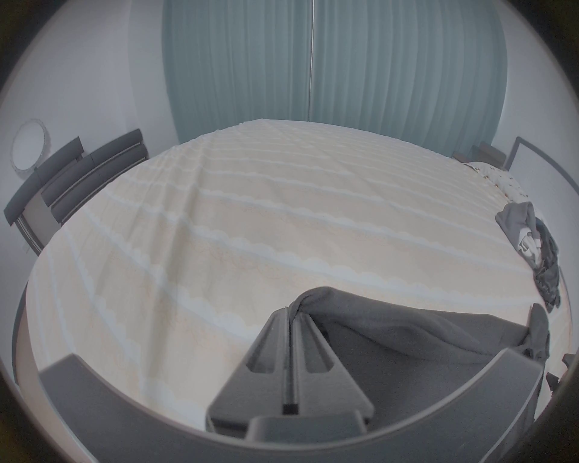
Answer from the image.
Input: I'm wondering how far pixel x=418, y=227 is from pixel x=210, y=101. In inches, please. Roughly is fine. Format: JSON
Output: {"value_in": 75}
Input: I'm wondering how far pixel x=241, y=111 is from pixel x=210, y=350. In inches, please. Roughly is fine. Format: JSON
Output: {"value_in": 67}
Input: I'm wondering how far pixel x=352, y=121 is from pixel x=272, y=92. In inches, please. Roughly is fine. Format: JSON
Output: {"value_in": 28}
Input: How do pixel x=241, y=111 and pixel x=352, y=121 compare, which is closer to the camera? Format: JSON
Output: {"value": "pixel x=352, y=121"}
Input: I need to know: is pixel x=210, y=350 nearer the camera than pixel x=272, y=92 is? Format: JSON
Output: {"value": true}
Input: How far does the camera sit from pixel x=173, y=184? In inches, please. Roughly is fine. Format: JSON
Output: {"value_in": 10}
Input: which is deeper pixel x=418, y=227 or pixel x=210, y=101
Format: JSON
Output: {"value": "pixel x=210, y=101"}
